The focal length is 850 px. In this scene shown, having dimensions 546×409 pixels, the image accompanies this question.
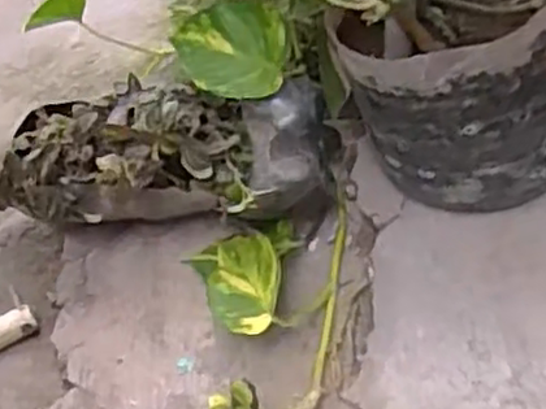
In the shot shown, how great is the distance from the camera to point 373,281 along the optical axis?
1.992 ft

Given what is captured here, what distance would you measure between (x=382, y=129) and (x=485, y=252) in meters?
0.105

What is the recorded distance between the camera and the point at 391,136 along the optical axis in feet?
1.890

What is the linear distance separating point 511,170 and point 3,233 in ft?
1.387

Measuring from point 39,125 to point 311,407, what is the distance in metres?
0.305

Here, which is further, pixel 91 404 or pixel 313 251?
pixel 313 251

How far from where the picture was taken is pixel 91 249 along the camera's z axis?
0.681m

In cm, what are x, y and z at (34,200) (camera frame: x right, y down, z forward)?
(-18.5, -0.2, 64.1)

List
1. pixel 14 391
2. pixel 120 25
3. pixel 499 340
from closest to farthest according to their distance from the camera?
1. pixel 499 340
2. pixel 14 391
3. pixel 120 25

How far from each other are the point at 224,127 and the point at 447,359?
0.210 metres

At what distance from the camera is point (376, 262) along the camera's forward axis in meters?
0.616

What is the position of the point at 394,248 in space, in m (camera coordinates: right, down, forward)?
(0.083, 0.031, 0.619)

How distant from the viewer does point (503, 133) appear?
0.544 m

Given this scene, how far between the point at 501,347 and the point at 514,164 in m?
0.114

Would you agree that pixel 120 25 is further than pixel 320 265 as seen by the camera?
Yes

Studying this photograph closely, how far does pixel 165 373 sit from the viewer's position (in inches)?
22.90

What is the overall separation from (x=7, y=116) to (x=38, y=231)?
22.5cm

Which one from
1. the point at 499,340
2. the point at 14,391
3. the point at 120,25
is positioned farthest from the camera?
the point at 120,25

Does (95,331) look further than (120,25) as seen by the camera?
No

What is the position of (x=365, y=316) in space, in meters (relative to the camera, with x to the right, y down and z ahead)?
(0.061, 0.075, 0.595)

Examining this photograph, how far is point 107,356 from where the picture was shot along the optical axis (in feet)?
1.976

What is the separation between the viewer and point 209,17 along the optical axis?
23.53 inches

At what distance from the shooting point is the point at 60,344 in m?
0.620
